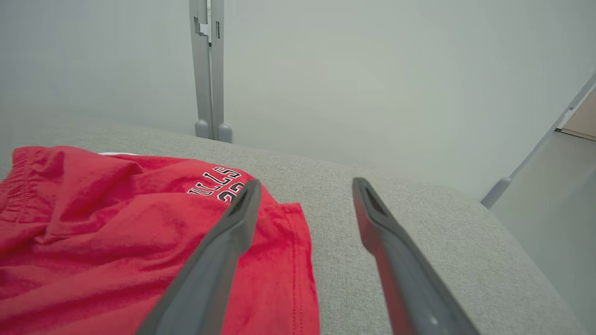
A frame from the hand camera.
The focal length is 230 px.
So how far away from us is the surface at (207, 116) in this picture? 66.8 cm from the camera.
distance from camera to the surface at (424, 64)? The surface at (424, 64) sits about 56.1 cm away.
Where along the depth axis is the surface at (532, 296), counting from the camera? Depth: 24.1 cm.
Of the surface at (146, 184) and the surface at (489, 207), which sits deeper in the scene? The surface at (489, 207) is the farther one.
